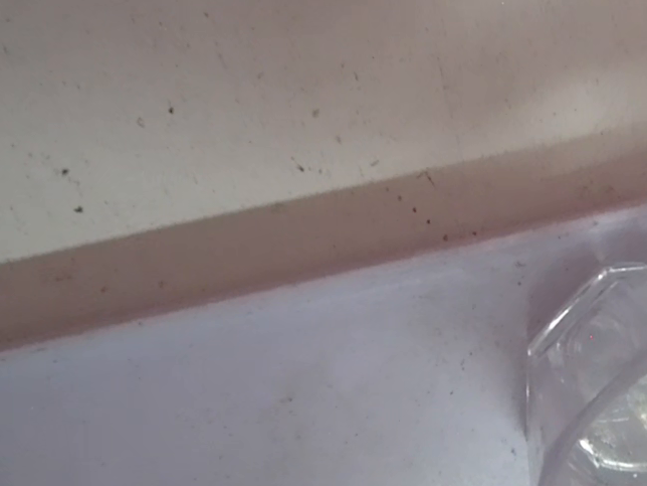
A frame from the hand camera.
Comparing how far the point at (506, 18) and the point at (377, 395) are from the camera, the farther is the point at (377, 395).
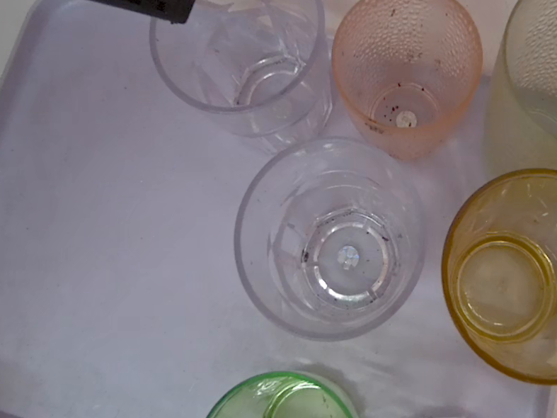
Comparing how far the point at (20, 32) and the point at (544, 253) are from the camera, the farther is the point at (20, 32).
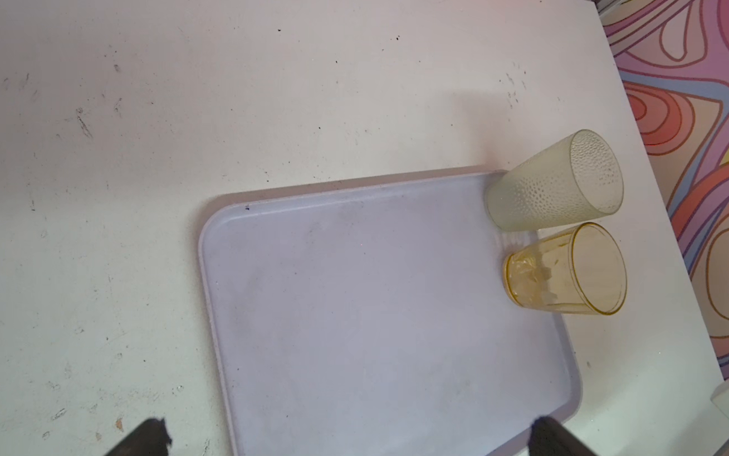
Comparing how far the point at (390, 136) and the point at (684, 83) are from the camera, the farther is the point at (684, 83).
